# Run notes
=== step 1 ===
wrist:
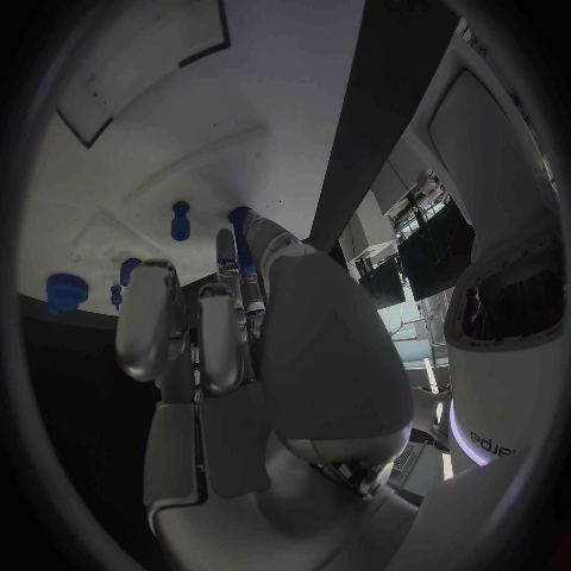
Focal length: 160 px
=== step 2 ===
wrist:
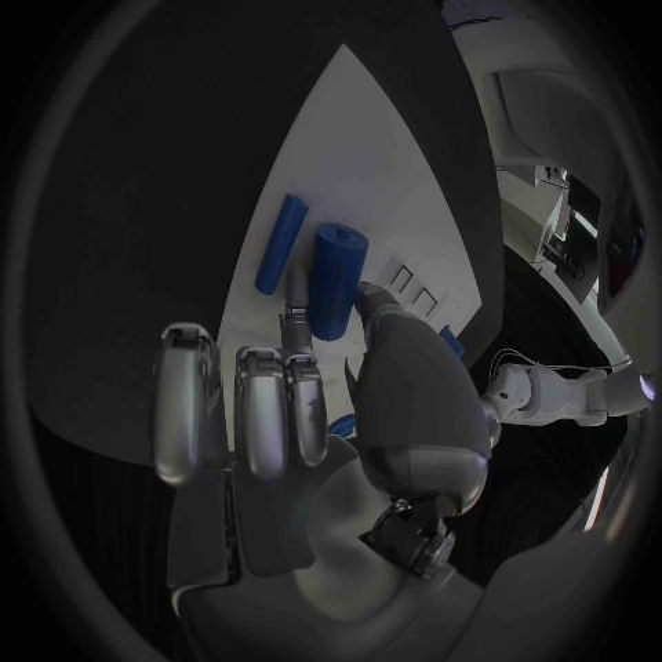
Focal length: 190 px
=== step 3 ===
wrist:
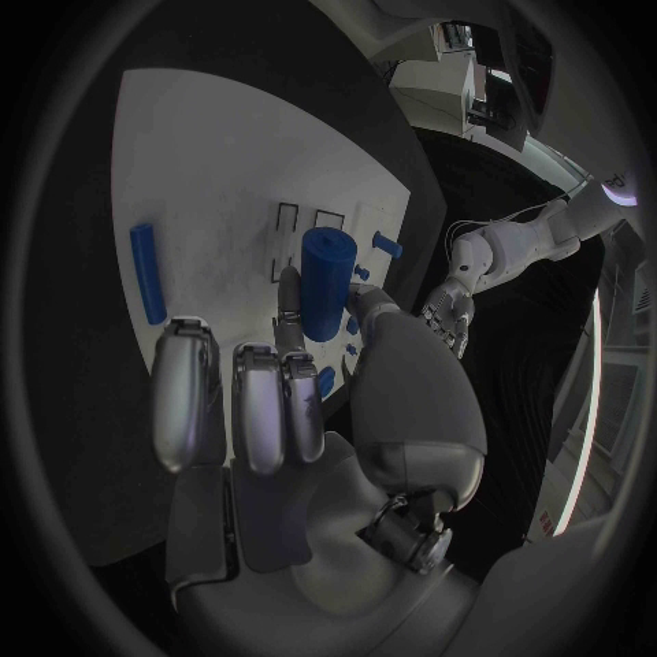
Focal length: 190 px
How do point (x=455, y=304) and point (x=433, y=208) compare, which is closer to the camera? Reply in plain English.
Point (x=455, y=304) sits closer.
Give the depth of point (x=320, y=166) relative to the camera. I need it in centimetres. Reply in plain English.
Roughly 14.8 cm from the viewpoint.
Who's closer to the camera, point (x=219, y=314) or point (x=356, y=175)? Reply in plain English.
Point (x=219, y=314) is nearer.
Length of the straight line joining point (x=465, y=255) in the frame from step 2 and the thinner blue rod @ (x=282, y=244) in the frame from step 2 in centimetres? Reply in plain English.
That's roughly 22.7 cm.
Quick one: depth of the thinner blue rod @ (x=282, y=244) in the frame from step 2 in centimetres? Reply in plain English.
It's roughly 9.6 cm from the lens.
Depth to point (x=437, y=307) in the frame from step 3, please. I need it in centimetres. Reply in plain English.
Roughly 35.1 cm from the viewpoint.
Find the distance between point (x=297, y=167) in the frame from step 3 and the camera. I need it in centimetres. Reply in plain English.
It's roughly 13.3 cm from the lens.
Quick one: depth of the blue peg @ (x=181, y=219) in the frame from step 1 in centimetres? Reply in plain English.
9.2 cm or so.
